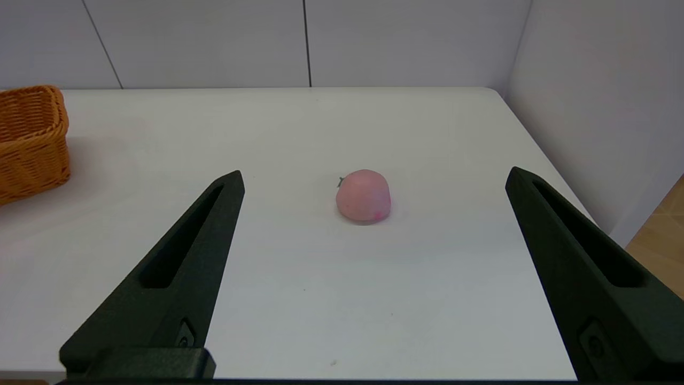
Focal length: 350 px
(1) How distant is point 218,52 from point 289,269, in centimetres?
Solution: 52.3 cm
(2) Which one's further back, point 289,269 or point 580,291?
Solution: Point 289,269
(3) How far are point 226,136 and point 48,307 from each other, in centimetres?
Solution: 33.7 cm
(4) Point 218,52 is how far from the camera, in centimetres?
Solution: 68.3 cm
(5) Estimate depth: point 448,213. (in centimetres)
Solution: 41.8 cm
